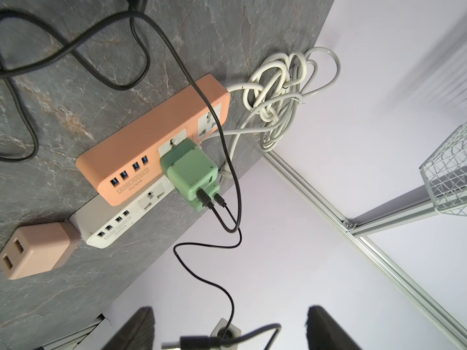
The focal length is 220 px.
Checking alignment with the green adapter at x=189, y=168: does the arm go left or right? Left
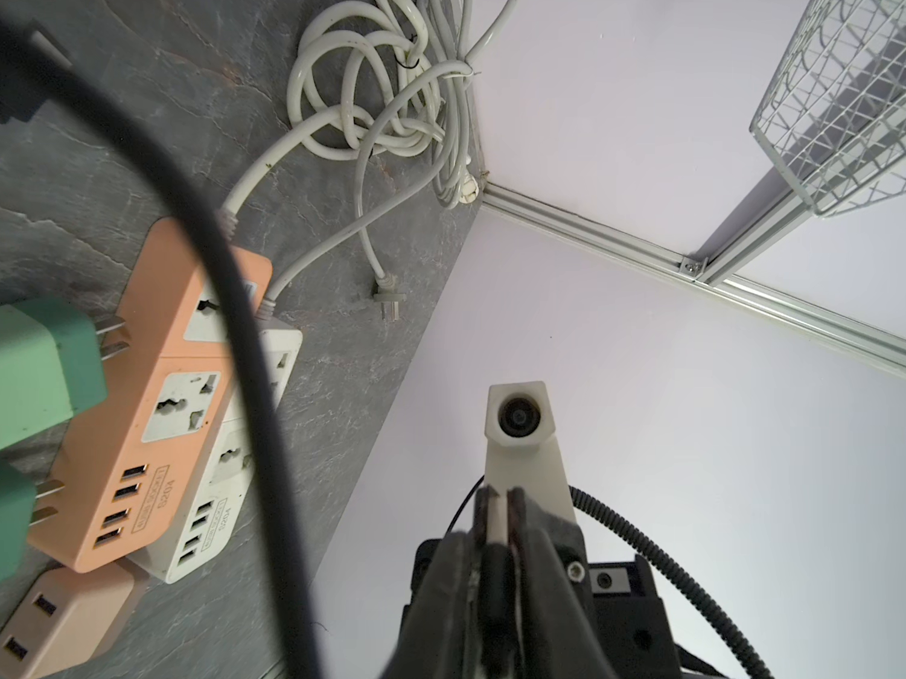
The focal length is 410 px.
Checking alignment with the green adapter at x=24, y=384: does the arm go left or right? Left
